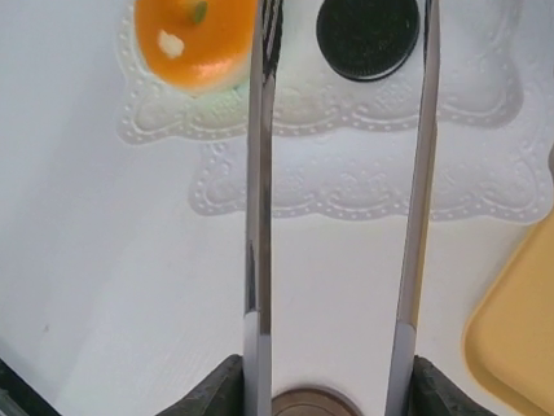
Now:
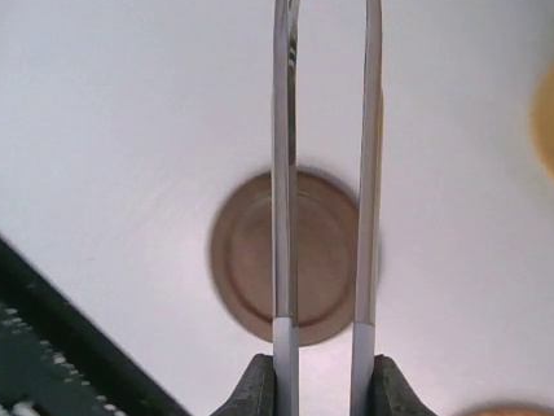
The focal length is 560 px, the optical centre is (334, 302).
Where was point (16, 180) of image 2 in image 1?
[103, 401]
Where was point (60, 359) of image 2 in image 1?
out of view
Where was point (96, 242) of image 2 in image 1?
out of view
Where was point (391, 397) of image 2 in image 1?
on the gripper
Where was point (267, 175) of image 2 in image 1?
[289, 392]
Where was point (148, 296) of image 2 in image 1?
out of view
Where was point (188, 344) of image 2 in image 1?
out of view
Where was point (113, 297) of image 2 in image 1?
out of view
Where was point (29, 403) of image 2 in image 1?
out of view
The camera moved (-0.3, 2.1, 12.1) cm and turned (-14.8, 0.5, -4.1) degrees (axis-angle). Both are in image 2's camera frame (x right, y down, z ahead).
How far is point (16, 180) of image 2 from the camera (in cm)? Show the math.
Same point in image 1: (103, 401)
Lens distortion: small
With the camera's turn undone = (103, 401) rotated by (14.8, -0.5, 4.1) degrees = (98, 239)
Parallax in x = 98 − 16 = 82 px
Pixels from centre = 98 − 334 = -236 px
Depth = (focal length × move right − pixels from centre × move ahead) / parallax = (560 × (-0.3) − (-236) × 12.1) / 82 = (-168 − (-2855.6)) / 82 = 2687.6 / 82 = 32.8 cm
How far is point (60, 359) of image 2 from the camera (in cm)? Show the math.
Same point in image 1: out of view, so can't triangulate
Estimated depth ≈ 33.6 cm
